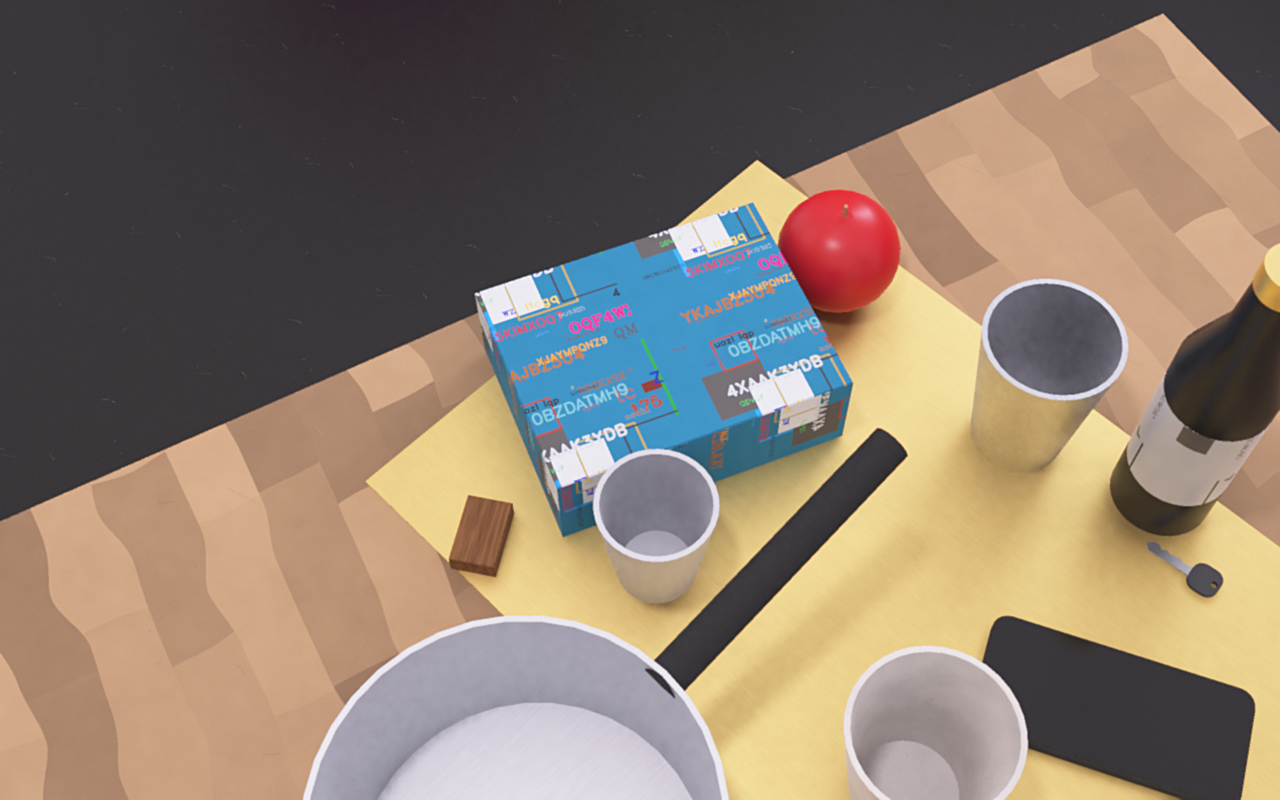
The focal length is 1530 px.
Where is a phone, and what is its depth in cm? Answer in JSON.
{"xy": [1124, 712], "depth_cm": 84.7}
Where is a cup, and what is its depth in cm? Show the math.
Location: (656, 521)
Opposite edges: (624, 588), (676, 452)
Size in the image = √((676 − 624)² + (588 − 452)²) = 146 px
True size ≈ 8.5 cm
Depth = focal length × true size / size in the image = 1530 × 8.5 / 146 = 89.1 cm
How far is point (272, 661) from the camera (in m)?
0.878
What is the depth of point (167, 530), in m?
0.921
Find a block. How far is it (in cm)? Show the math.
Location: (481, 536)
Opposite edges: (471, 572), (492, 499)
Size in the image = √((492 − 471)² + (572 − 499)²) = 76 px
True size ≈ 4.6 cm
Depth = focal length × true size / size in the image = 1530 × 4.6 / 76 = 92.6 cm
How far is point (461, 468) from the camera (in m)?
0.939
